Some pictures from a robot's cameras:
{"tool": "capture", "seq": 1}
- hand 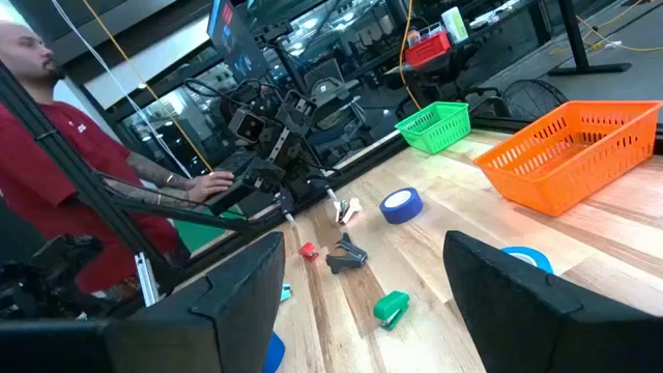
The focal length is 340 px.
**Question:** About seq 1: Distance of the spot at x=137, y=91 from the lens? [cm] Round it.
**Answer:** That's 307 cm.

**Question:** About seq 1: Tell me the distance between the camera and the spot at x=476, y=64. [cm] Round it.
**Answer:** The depth is 438 cm.

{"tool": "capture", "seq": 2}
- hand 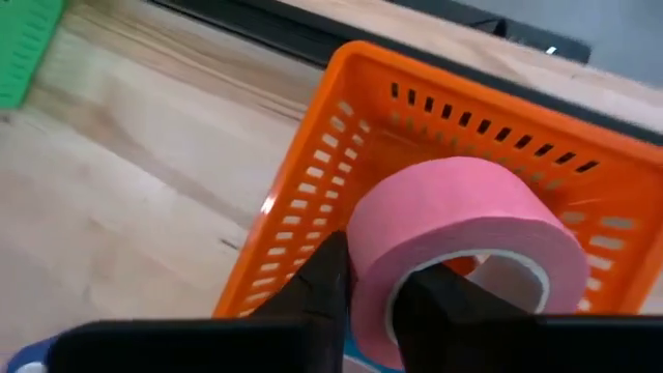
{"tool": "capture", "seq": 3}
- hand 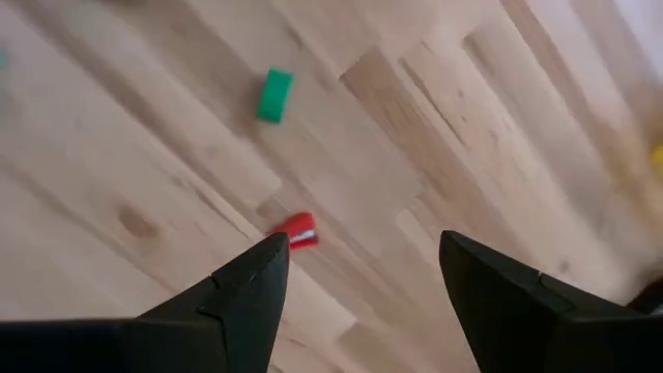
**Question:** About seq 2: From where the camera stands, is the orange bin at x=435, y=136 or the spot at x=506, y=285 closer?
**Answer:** It's the spot at x=506, y=285.

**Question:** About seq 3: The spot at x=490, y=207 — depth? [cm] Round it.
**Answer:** 31 cm, roughly.

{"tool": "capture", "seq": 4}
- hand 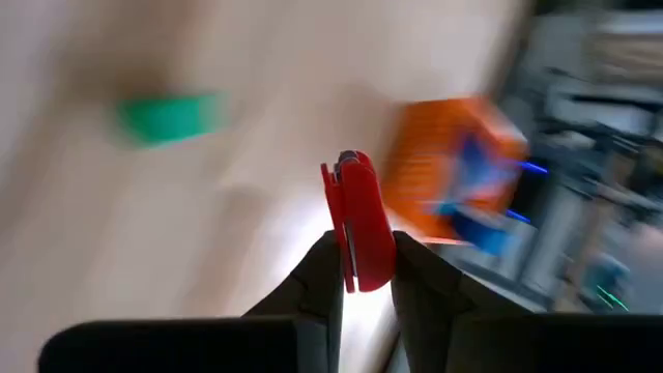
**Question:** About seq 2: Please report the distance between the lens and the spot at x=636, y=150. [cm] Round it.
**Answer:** Looks like 9 cm.

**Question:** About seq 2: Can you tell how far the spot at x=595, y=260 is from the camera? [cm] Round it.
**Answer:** I'd say 11 cm.

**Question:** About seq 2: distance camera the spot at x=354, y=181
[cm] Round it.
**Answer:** Roughly 16 cm from the viewpoint.

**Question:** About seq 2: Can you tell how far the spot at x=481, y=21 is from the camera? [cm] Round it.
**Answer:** Approximately 16 cm.

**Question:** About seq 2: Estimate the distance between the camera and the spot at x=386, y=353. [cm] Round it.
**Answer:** Somewhere near 10 cm.

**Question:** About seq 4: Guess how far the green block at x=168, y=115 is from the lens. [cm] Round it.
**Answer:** I'd estimate 13 cm.

